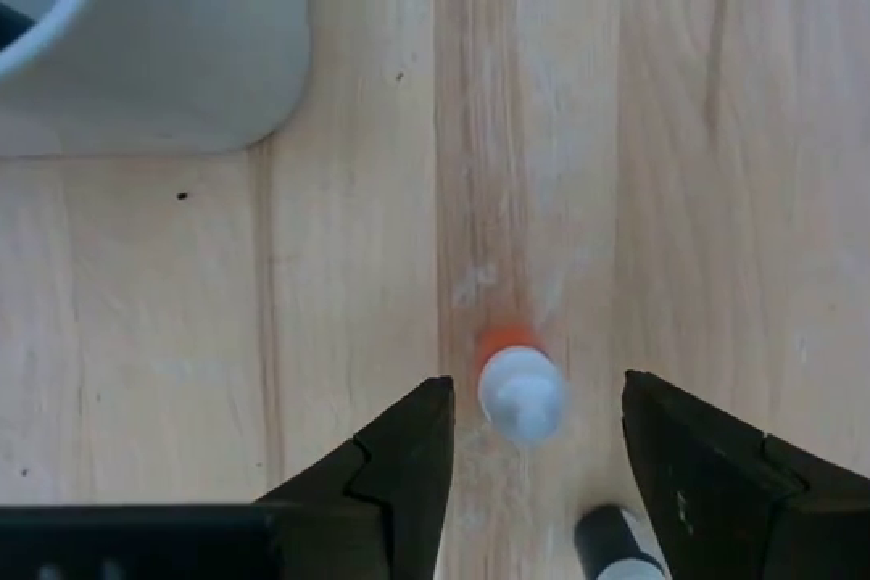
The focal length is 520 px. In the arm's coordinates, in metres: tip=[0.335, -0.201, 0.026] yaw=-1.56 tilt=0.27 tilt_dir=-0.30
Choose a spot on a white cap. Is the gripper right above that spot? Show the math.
White cap: pixel (522, 395)
Spot straight below the gripper: (534, 386)
Error right in the picture ≈ -0.003 m
Error up in the picture ≈ -0.001 m
Picture right, in the arm's axes = (cos(yaw), sin(yaw)) = (cos(-1.56), sin(-1.56)) = (0.011, -1.000)
Picture up, in the arm's axes = (-sin(yaw), cos(yaw)) = (1.000, 0.011)
Move = error right * picture right + error up * picture up = -0.003 * (0.011, -1.000) + (-0.001) * (1.000, 0.011) = (-0.001, 0.003) m
Goal = tip + move = (0.335, -0.201) + (-0.001, 0.003) = (0.334, -0.198) m
Length of the move = sqrt((-0.001)^2 + 0.003^2) = 0.003 m
Lined up (within 0.02 m)? 0.003 < 0.02, so yes
